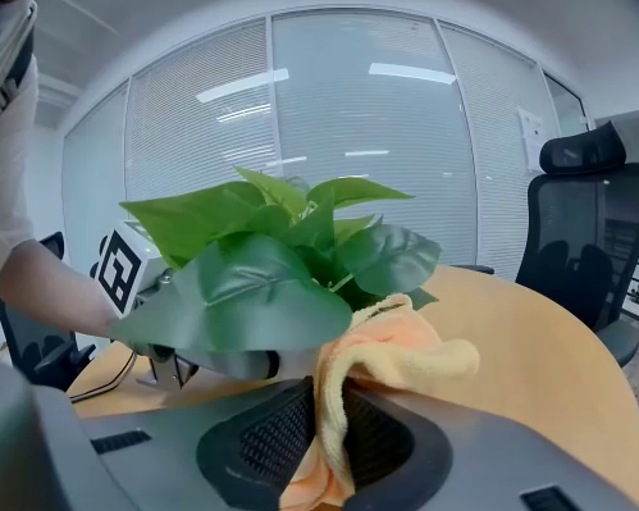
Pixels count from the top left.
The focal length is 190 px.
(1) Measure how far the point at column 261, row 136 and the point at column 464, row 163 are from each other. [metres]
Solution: Around 1.160 metres, point to point.
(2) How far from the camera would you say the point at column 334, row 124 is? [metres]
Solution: 0.951 metres or so.
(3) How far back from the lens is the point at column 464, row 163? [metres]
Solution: About 0.952 metres from the camera.
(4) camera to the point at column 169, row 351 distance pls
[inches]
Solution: It's about 5.3 inches away.
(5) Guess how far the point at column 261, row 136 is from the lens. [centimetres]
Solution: Maybe 96.2 centimetres.
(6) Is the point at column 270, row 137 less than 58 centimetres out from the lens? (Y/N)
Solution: N.
